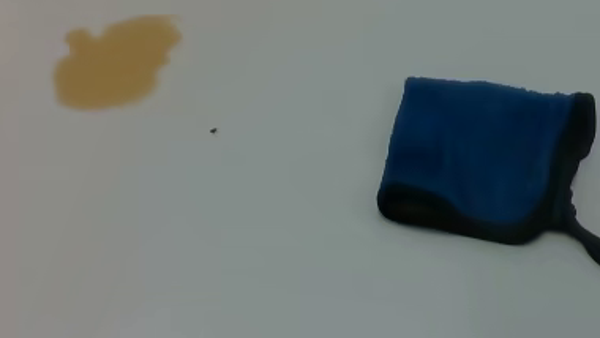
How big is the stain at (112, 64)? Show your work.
Actual size ≈ 7.2 cm
Opposite edges: (54, 76), (168, 53)
Size in the image = √((168 − 54)² + (76 − 53)²) = 116 px
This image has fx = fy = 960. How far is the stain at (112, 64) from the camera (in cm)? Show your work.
Distance from the camera = focal length × actual size / size in the image = 960 × 7.2 / 116 = 59.6 cm
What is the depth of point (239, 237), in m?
0.546
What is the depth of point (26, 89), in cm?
60.2
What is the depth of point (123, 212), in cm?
55.5
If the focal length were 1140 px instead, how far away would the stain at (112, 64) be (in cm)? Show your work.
Distance from the camera = focal length × actual size / size in the image = 1140 × 7.2 / 116 = 70.8 cm
